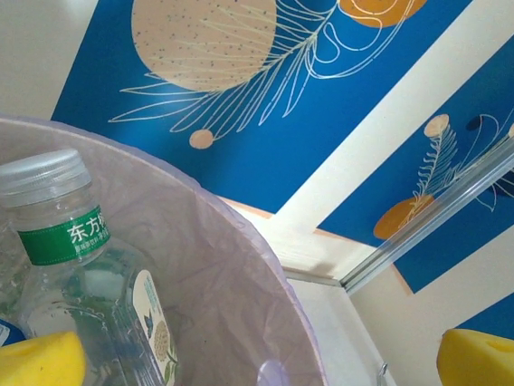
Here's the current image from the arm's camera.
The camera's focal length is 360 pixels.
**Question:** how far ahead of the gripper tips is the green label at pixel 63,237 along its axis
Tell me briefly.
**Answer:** 8.0 cm more.

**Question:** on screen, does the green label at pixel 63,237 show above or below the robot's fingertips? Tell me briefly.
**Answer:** In the shot, the green label at pixel 63,237 is above the robot's fingertips.

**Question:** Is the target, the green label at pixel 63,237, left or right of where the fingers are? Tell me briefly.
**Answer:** Left, as far as I can tell.

